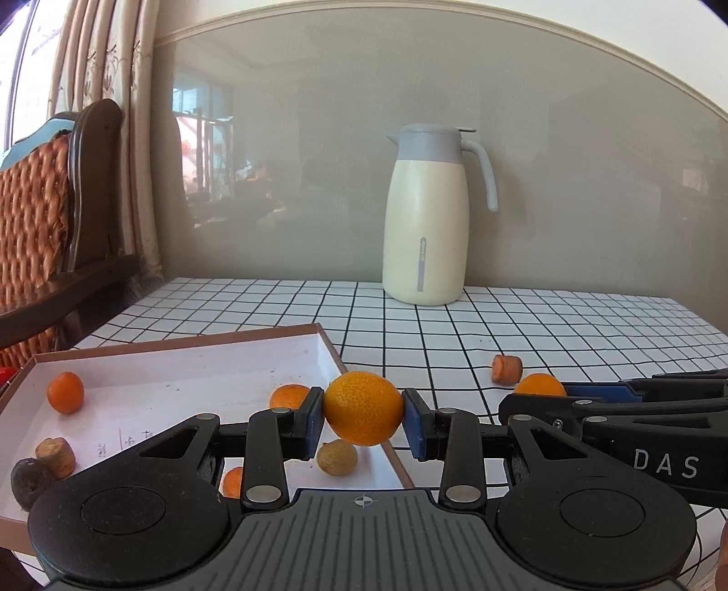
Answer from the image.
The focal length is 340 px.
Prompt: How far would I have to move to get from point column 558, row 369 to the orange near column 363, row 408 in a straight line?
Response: about 305mm

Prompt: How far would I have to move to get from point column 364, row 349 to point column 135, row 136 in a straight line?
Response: about 617mm

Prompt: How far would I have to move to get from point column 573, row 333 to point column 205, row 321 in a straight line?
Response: about 523mm

